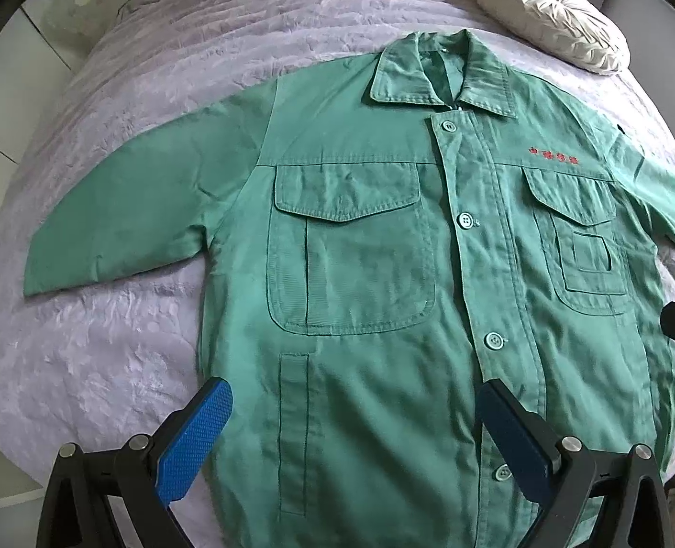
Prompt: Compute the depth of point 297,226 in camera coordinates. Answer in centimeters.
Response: 24.9 cm.

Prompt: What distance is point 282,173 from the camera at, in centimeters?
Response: 26.3 cm.

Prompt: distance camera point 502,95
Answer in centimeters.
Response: 26.8 cm.

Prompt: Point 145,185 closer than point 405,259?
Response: No.

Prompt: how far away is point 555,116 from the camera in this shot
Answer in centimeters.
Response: 25.2 cm.

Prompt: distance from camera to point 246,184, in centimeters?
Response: 26.1 cm.

